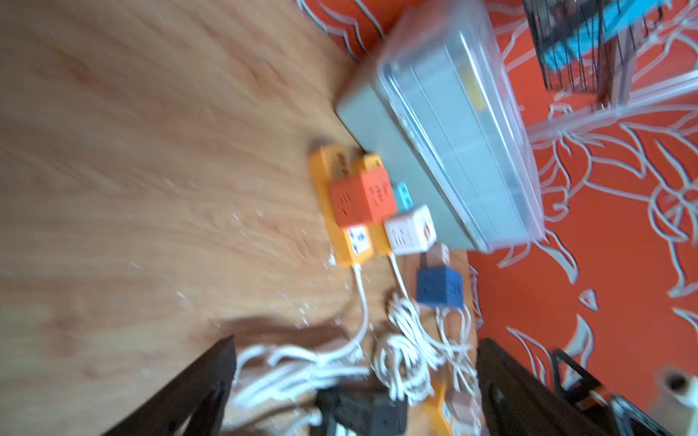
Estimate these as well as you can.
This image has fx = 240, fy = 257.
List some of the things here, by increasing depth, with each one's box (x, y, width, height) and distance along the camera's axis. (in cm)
black wire basket: [524, 0, 140, 96], 29.7 cm
gray plastic storage box: [336, 0, 209, 252], 32.9 cm
orange power strip: [309, 145, 65, 122], 33.0 cm
white cube adapter: [384, 205, 52, 50], 35.9 cm
white coiled cable: [373, 255, 105, 149], 39.0 cm
orange power strip: [352, 153, 40, 103], 40.3 cm

